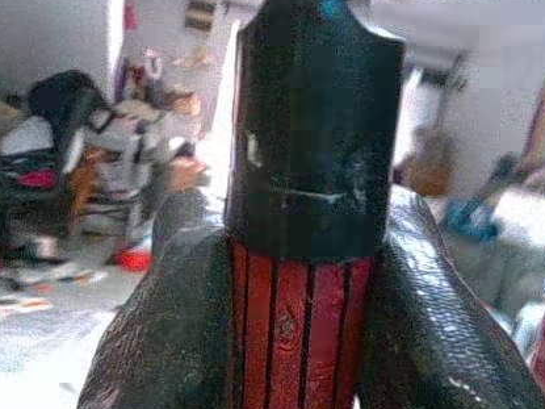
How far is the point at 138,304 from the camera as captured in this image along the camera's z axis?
0.070 metres

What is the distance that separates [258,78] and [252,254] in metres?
0.023

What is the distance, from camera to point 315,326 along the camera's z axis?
0.075 meters

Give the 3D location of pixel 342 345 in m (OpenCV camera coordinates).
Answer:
(0.010, 0.020, 0.079)

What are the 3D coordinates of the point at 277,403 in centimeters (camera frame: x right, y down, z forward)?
(0.1, 2.9, 7.9)

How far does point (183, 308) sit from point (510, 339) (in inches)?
1.53

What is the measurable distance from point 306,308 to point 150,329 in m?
0.022

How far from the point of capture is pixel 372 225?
0.072 m

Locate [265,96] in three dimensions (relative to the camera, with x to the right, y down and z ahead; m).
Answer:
(-0.001, -0.013, 0.066)

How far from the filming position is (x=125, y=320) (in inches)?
2.72

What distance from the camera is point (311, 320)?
75 millimetres

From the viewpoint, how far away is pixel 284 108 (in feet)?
0.213

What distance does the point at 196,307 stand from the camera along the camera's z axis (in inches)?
2.59

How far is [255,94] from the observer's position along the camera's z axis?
2.66 inches

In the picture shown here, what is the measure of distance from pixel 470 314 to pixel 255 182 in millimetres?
31

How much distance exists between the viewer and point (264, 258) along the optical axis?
0.070 meters

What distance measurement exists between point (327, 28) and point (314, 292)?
0.034 m
